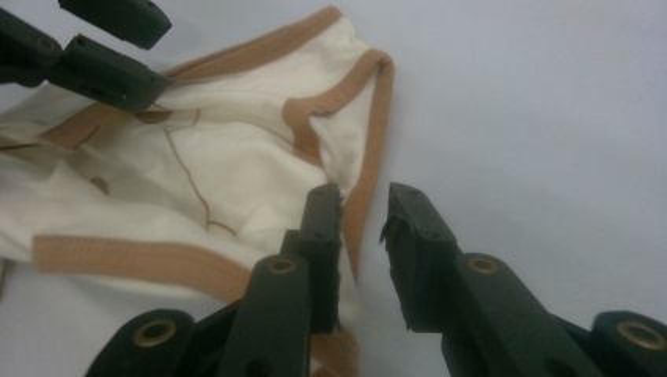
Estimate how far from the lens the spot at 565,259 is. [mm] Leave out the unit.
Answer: 135
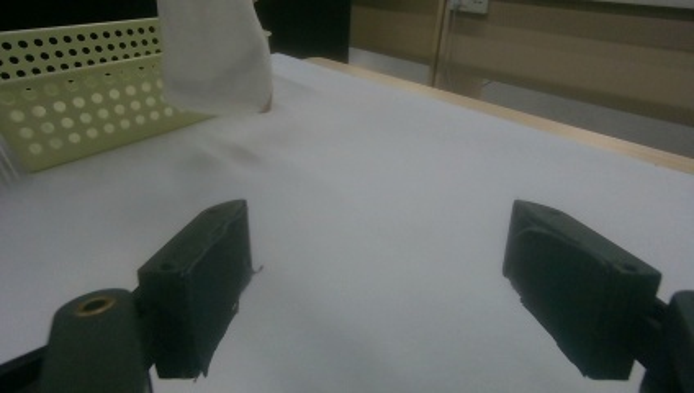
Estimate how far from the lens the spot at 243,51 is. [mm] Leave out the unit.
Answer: 289
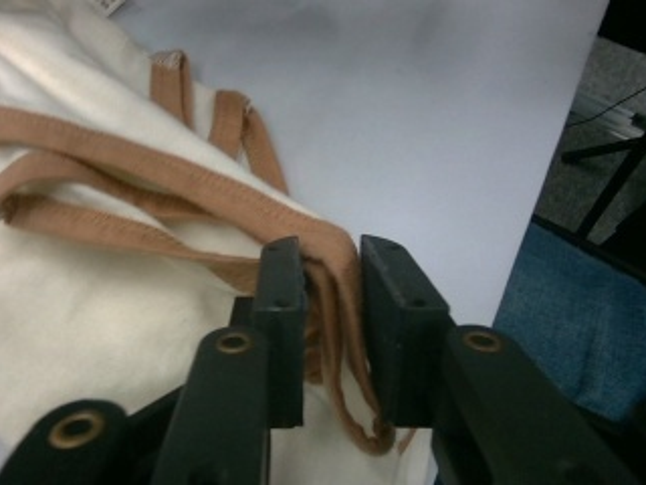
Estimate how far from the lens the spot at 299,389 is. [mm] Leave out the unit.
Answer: 75
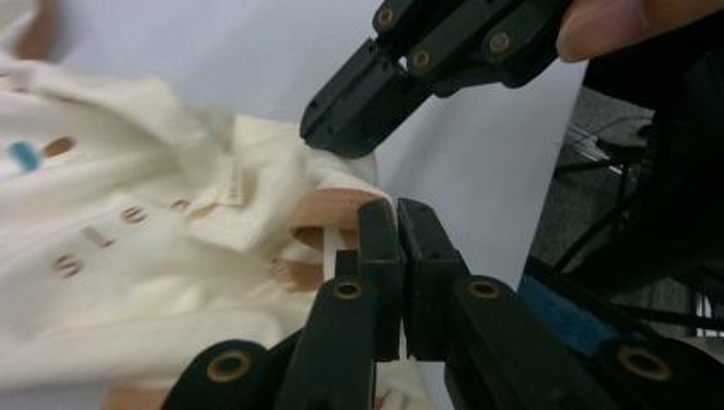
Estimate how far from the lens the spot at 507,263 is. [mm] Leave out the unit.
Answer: 192
